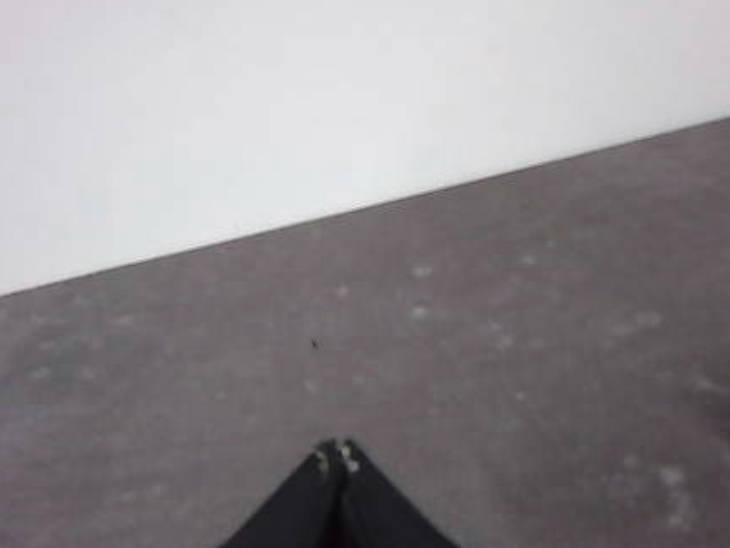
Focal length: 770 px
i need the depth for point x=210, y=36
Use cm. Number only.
71.6
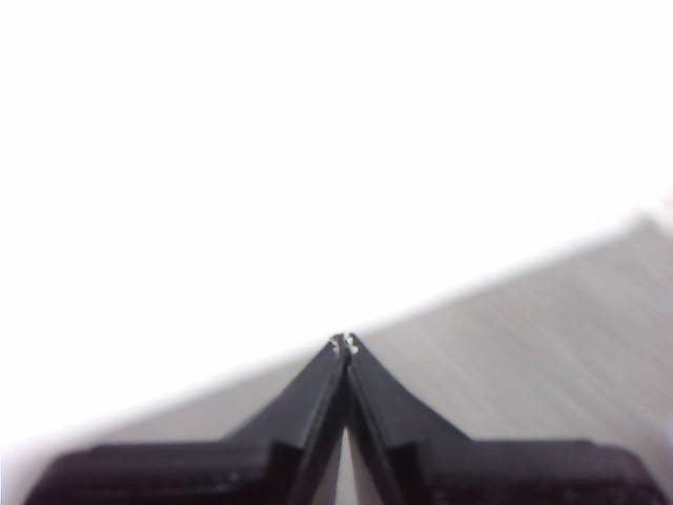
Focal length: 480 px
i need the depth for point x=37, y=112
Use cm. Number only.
61.9
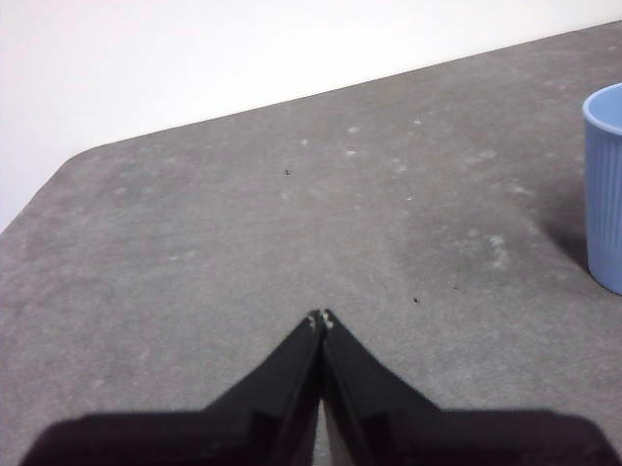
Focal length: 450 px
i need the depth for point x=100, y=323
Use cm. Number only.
34.8
